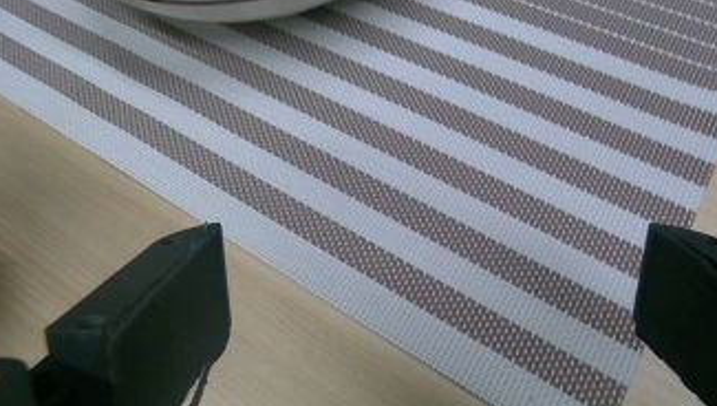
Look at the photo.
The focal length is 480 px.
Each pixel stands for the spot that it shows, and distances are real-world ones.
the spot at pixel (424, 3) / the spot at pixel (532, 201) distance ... 4 in
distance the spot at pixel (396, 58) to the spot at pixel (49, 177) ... 6 in
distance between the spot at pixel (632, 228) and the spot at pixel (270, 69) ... 6 in
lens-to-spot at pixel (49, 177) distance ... 8 in
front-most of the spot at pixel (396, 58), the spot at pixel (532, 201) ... The spot at pixel (532, 201)
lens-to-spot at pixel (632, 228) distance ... 6 in
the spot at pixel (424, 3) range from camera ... 9 in
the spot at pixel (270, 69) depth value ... 8 in
